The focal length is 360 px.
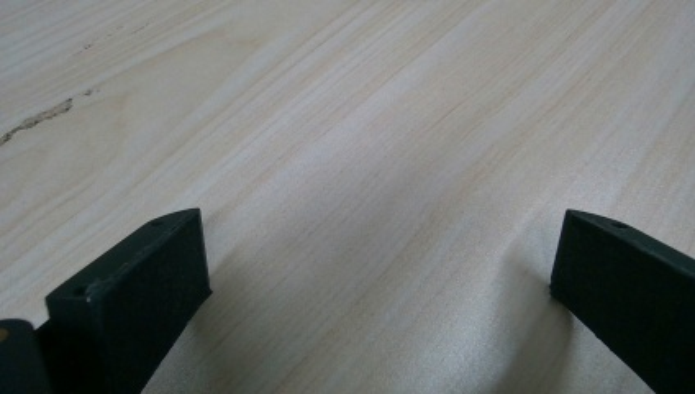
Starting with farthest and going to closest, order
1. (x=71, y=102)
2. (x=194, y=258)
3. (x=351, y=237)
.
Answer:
(x=71, y=102) > (x=351, y=237) > (x=194, y=258)

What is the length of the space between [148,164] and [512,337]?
0.117 m

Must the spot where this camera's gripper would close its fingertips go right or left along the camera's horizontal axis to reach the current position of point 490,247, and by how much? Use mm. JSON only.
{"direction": "right", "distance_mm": 30}

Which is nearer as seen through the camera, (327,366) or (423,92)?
(327,366)

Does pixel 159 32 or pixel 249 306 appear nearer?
pixel 249 306

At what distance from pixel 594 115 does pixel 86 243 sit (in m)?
0.167

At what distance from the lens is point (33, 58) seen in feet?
0.441

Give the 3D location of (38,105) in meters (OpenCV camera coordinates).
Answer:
(-0.108, -0.032, 0.124)

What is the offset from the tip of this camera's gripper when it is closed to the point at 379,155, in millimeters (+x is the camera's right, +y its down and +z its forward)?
(0, -20, 2)

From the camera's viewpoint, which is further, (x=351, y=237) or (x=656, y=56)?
(x=656, y=56)

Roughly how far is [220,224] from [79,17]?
0.118 meters

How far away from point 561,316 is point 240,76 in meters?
0.127

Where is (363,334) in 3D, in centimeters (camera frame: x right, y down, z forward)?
(0.4, 3.5, 8.9)

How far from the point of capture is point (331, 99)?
125 millimetres

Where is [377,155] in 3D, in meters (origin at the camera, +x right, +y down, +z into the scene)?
(0.010, -0.013, 0.114)

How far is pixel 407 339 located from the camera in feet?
0.291

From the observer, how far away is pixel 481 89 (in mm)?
127

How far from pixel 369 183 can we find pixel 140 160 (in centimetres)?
7.4

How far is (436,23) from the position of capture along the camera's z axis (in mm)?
143

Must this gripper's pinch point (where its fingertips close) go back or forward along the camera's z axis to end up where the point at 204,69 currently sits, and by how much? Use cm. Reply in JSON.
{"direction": "forward", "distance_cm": 1.9}

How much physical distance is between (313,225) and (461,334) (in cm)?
4.9

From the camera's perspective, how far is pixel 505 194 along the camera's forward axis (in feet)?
0.353

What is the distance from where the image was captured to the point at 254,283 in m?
0.096

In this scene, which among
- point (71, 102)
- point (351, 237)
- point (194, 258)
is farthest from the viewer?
point (71, 102)

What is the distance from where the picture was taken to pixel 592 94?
0.126 m

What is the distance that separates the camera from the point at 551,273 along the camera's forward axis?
3.80 inches

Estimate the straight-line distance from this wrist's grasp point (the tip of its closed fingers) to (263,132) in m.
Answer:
0.048
